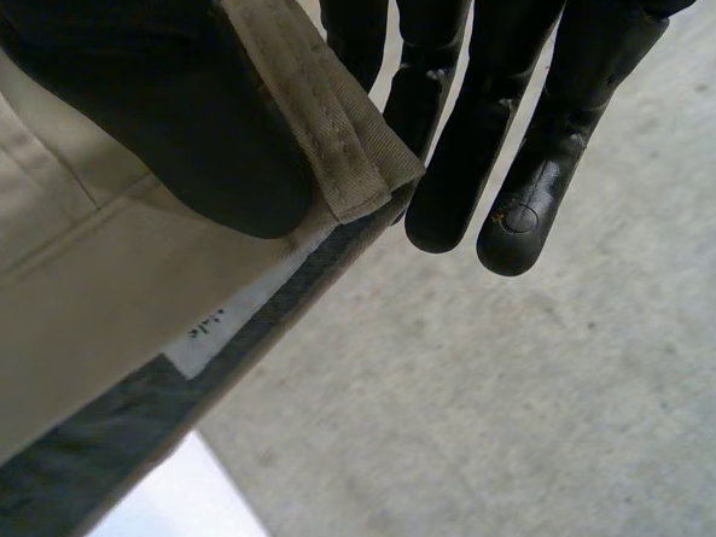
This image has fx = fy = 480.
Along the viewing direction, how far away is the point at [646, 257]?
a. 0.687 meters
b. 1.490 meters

a.

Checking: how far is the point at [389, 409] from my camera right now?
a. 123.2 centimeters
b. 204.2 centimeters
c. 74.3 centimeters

c.

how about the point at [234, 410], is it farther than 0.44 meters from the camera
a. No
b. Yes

b.

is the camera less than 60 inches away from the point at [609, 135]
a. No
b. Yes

b.

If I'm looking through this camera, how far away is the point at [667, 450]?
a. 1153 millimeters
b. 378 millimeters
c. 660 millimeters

c.

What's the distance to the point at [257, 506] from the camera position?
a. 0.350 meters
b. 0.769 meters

b.

